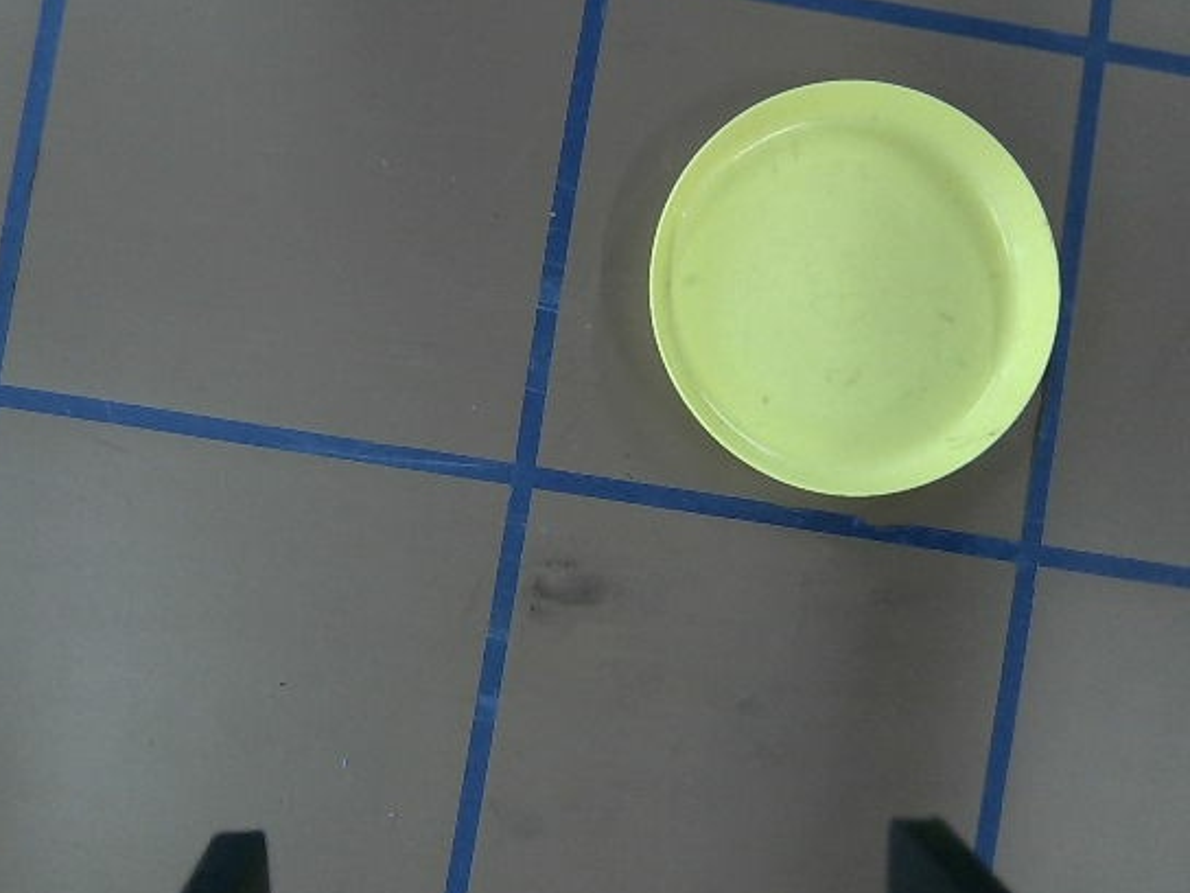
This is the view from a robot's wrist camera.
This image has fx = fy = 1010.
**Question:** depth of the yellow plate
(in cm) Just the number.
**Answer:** 46

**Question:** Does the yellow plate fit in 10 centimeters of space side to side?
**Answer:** No.

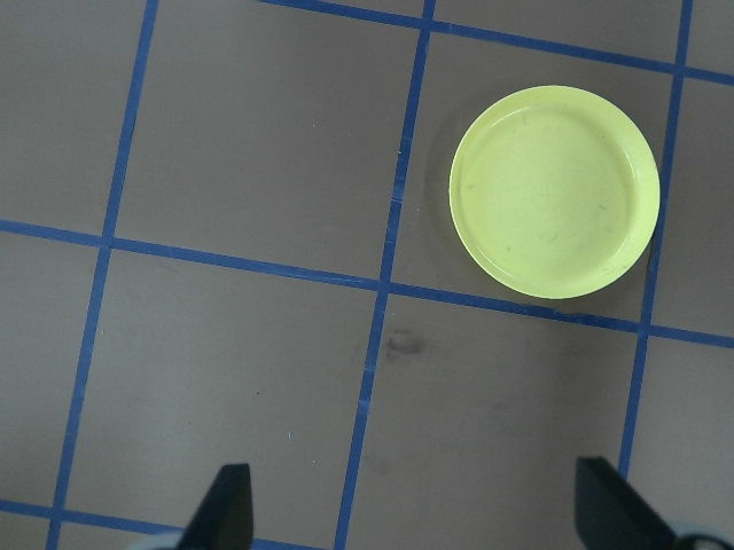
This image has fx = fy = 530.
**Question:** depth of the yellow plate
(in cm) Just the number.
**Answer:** 47

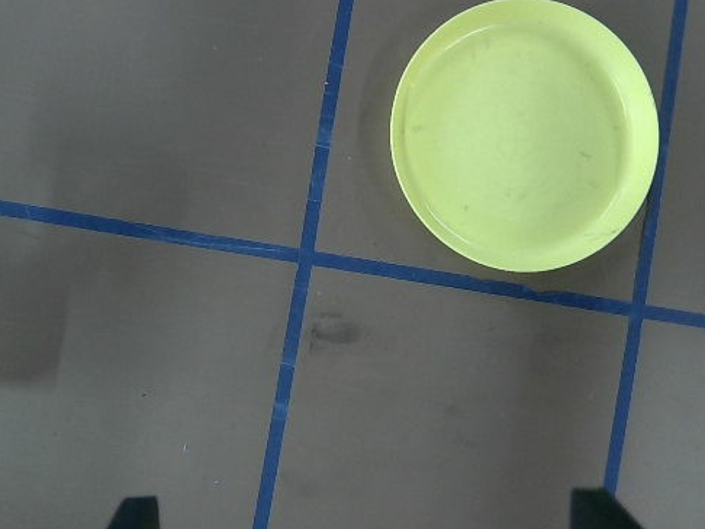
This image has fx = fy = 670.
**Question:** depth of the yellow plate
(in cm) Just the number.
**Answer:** 46

